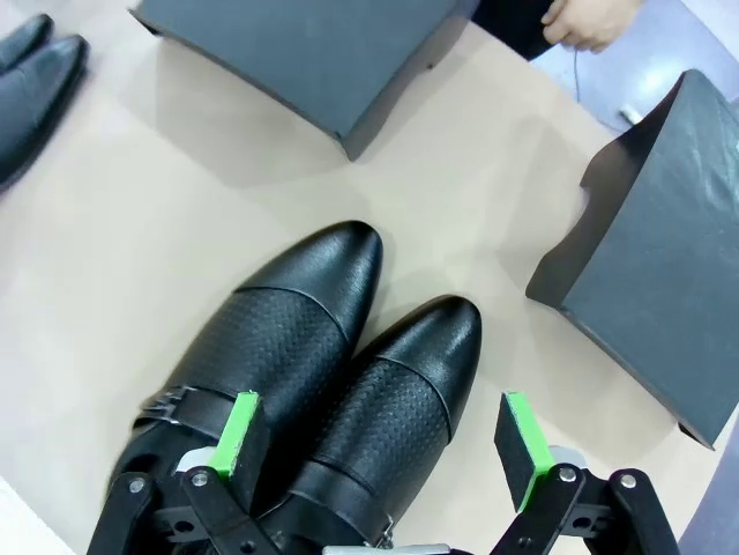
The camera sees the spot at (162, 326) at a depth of 266 millimetres.
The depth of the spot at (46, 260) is 260 millimetres.
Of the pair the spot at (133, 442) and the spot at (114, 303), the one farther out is the spot at (114, 303).
